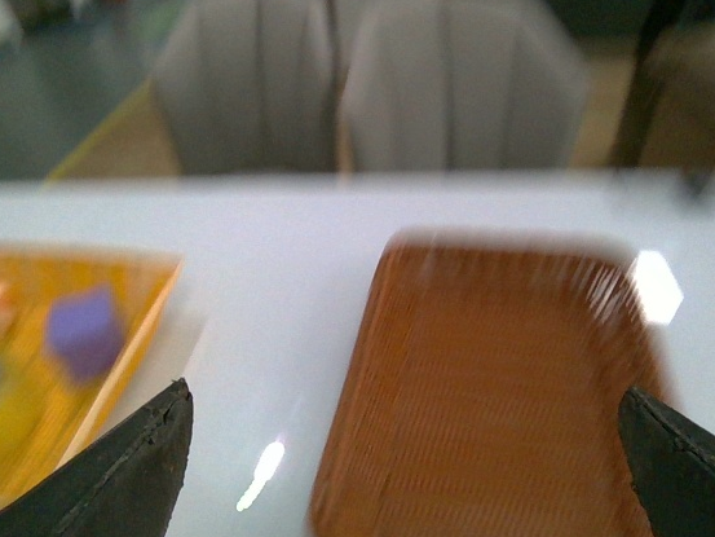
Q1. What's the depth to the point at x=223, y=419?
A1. Roughly 47.1 cm.

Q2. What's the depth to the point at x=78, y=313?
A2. Roughly 47.9 cm.

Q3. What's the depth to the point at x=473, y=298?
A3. Roughly 52.7 cm.

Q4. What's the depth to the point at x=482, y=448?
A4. Roughly 40.9 cm.

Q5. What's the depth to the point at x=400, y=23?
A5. Roughly 94.2 cm.

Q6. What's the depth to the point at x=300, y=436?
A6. Roughly 45.0 cm.

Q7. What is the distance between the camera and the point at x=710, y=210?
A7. Roughly 65.4 cm.

